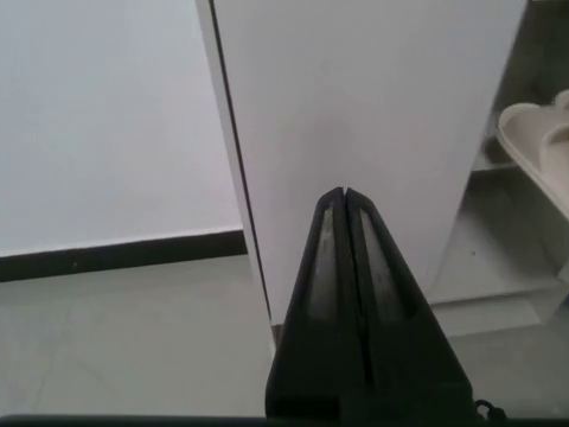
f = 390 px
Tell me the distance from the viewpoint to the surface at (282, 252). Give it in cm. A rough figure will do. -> 40 cm
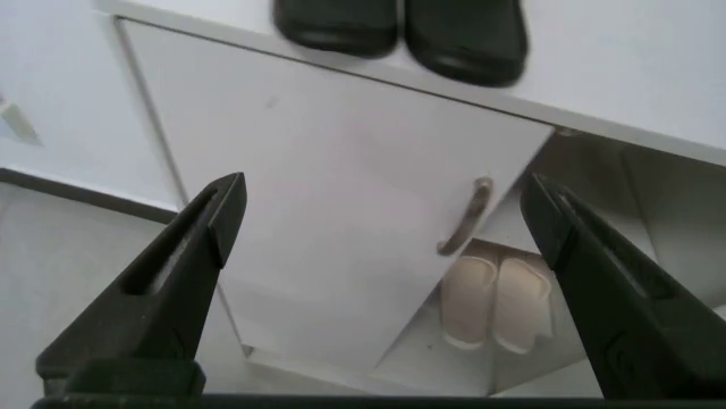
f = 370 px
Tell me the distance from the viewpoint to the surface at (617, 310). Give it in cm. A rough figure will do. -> 8 cm
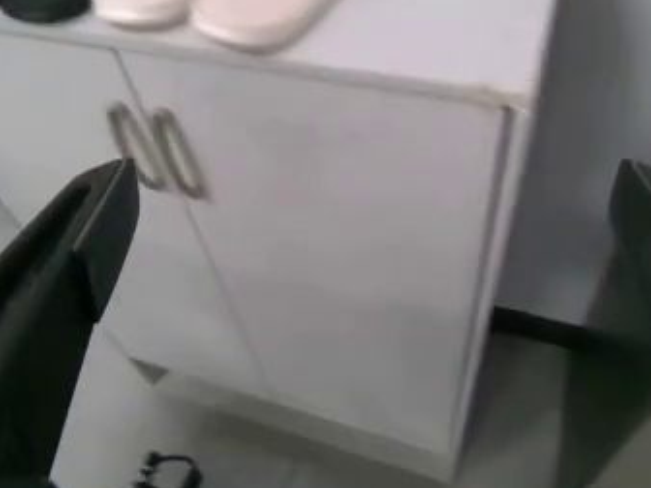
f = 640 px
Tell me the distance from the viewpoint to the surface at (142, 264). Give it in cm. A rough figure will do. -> 64 cm
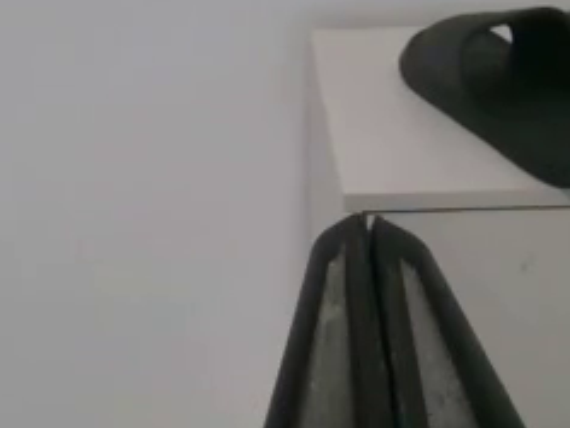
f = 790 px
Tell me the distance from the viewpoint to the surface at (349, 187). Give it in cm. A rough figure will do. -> 33 cm
